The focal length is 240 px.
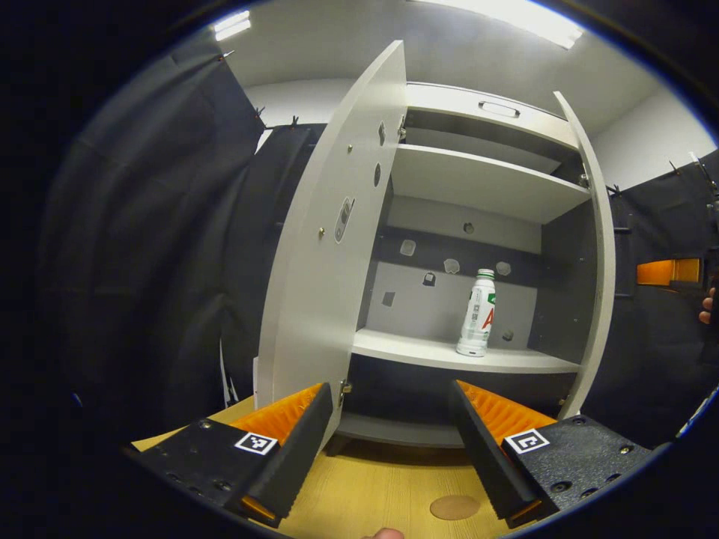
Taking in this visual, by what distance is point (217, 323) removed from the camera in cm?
78.4

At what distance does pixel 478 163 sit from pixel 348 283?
1.322 ft

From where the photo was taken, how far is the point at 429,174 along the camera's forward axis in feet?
1.734

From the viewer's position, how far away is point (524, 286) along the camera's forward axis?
23.01 inches

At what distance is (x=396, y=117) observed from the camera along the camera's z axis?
0.363 meters

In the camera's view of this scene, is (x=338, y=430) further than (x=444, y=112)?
No

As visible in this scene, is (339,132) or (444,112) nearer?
(339,132)

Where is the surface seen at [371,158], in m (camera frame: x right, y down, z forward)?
(0.012, -0.162, 0.278)

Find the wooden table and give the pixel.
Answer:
(380, 487)

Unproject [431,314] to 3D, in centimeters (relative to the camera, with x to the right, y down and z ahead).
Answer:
(19.8, 14.1, 63.1)

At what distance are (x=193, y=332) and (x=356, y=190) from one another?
809mm

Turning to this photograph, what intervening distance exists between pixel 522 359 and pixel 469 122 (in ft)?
2.166

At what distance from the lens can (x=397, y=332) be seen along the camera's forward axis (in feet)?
2.106

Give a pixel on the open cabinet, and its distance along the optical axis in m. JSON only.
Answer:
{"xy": [484, 180], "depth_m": 0.473}

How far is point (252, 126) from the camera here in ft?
2.879

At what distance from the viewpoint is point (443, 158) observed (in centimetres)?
44.2

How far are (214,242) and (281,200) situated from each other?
0.342m

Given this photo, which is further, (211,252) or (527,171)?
(211,252)

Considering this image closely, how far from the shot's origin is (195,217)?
2.212ft
